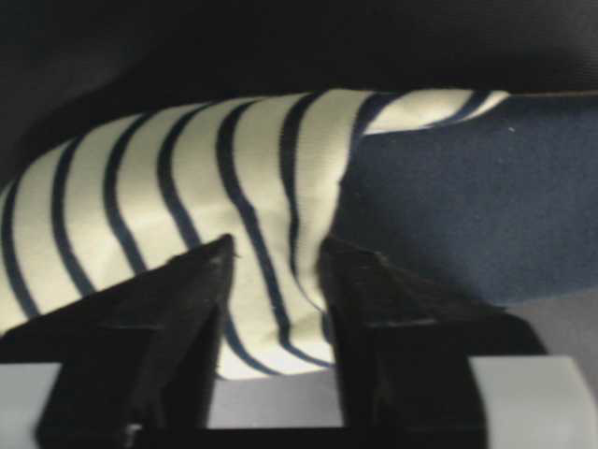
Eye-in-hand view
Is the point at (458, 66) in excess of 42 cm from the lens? Nope
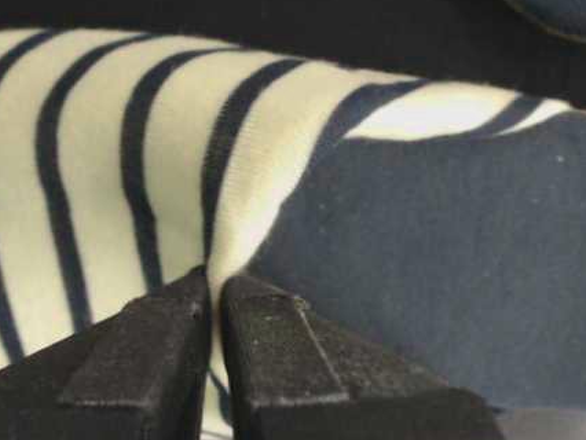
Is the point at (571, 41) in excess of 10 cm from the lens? Yep
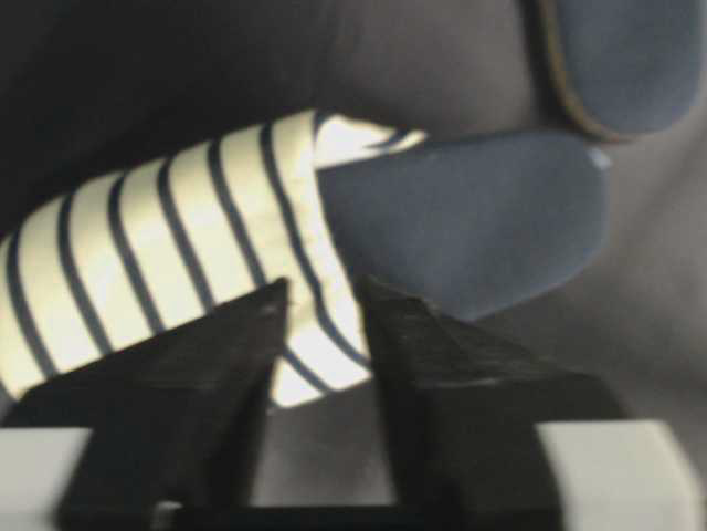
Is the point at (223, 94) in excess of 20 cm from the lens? Yep
